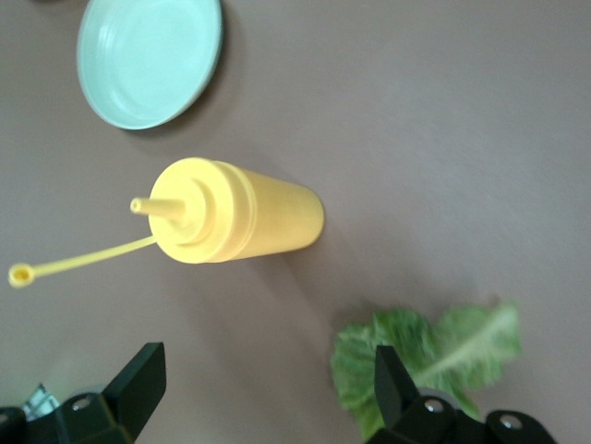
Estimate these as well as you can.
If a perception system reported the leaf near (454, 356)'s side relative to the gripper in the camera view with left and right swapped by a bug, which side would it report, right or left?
left

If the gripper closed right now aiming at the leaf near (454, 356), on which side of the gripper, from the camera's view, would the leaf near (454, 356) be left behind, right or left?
right

